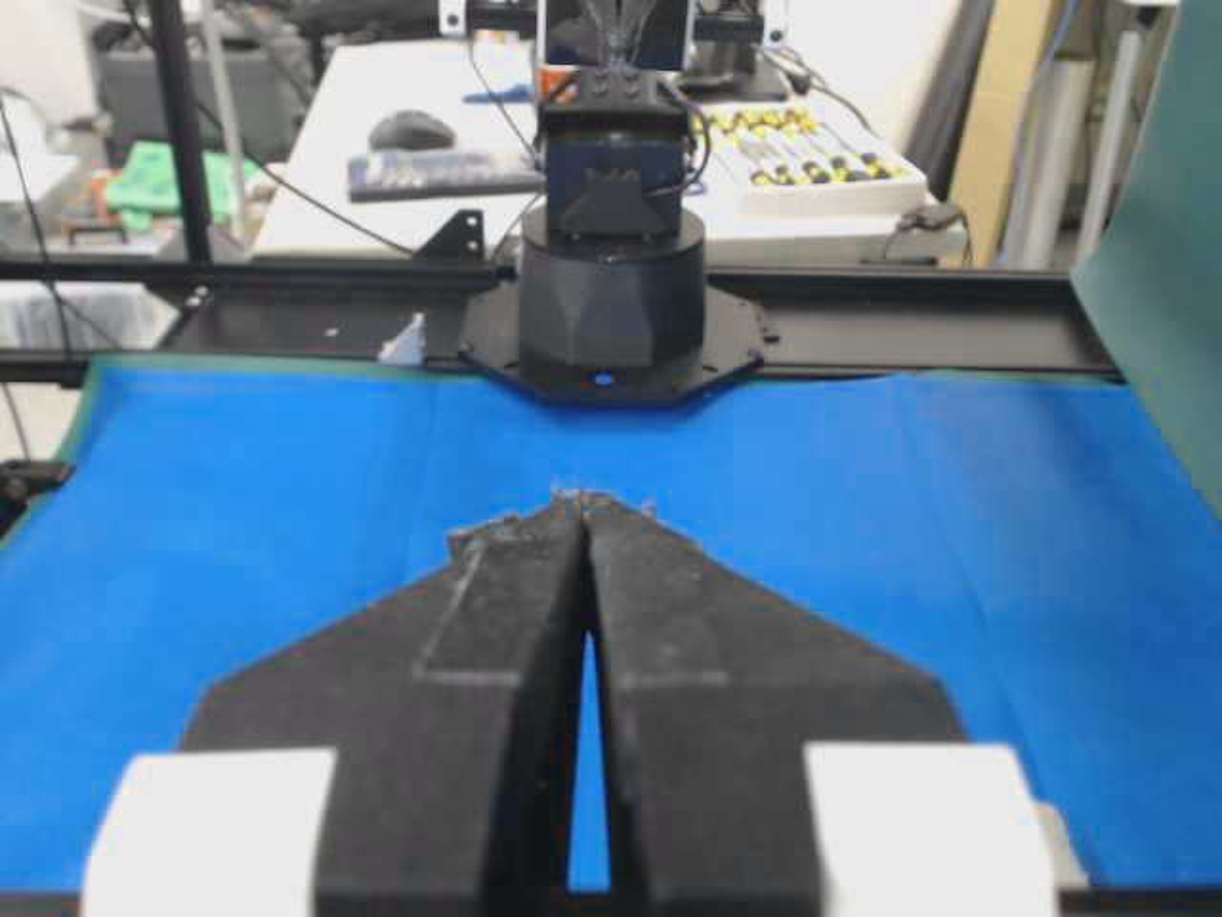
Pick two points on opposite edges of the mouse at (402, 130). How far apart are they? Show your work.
True size ~ 8.3 cm
Edges: (370, 131), (450, 129)
Size in the image = sqrt((450 - 370)**2 + (131 - 129)**2) = 80 px
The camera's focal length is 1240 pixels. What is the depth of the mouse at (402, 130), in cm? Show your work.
Depth = focal length * true size / size in the image = 1240 * 8.3 / 80 = 128.7 cm
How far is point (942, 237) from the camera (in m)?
1.195
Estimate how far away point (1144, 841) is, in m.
0.493
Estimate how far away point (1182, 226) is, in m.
0.783
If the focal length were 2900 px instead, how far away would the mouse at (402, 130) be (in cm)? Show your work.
Depth = focal length * true size / size in the image = 2900 * 8.3 / 80 = 300.9 cm
